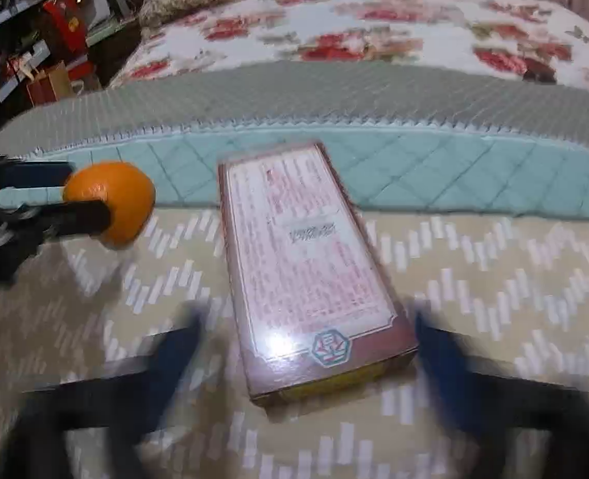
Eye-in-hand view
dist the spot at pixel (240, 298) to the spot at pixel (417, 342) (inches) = 2.6
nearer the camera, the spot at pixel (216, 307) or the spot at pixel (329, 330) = spot at pixel (329, 330)
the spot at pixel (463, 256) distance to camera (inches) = 5.5
